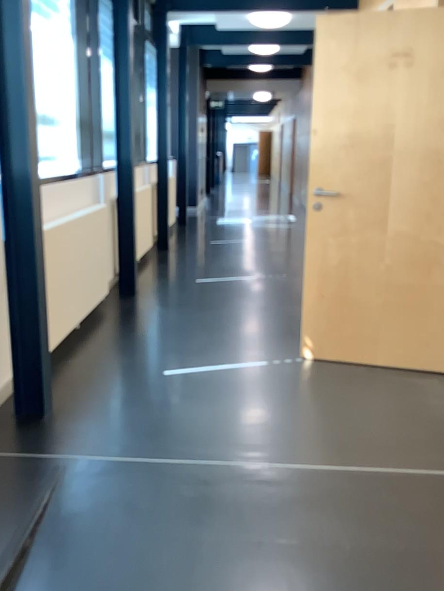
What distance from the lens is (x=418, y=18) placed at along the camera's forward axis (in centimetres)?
434

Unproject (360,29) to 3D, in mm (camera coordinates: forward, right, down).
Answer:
(4436, 772, -1489)

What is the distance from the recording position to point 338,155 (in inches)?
180

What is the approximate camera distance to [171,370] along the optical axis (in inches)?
177

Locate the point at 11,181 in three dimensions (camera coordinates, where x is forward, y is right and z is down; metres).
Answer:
(3.55, -0.98, -0.53)

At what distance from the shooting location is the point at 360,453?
336 centimetres

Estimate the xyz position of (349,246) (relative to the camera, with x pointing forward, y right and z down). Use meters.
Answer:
(4.67, 0.77, -0.29)

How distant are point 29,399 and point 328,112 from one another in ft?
7.85

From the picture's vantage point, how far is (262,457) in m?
3.30

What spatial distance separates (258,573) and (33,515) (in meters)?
0.87

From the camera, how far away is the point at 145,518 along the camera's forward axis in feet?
9.06

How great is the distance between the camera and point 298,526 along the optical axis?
9.00 ft

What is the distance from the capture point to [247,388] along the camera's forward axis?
4196mm

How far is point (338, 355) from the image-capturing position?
4794 mm
